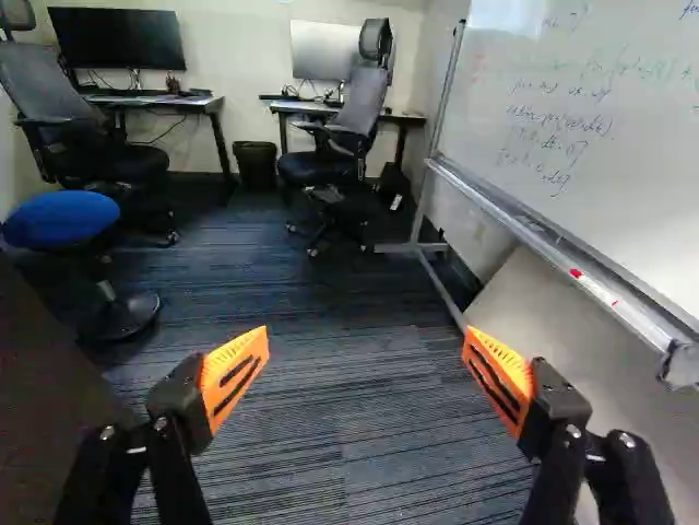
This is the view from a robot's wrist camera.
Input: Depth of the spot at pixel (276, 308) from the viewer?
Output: 4.6 feet
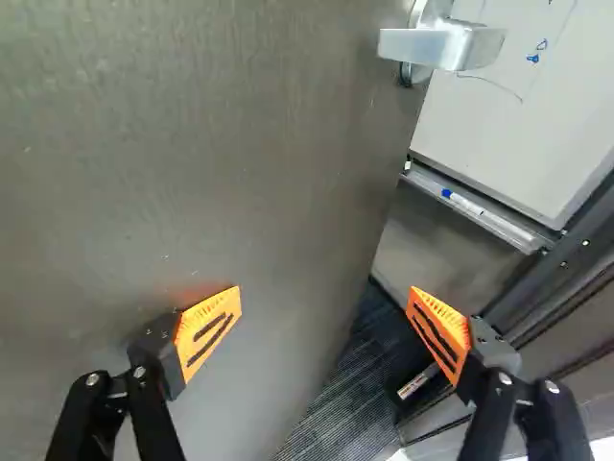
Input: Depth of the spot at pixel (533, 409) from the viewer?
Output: 0.3 feet
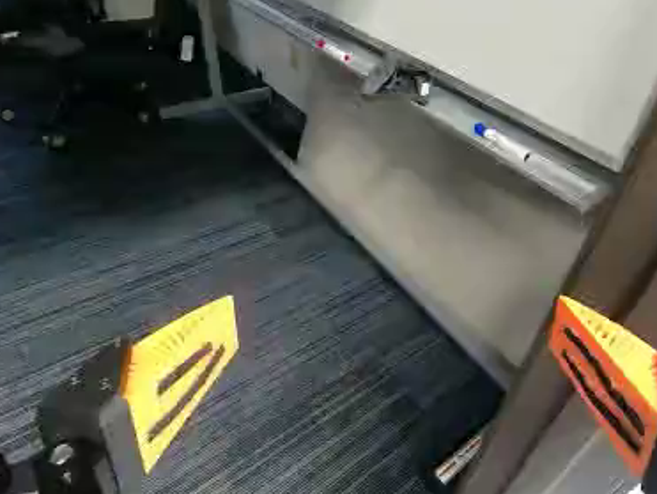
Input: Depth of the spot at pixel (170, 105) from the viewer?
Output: 7.4 feet
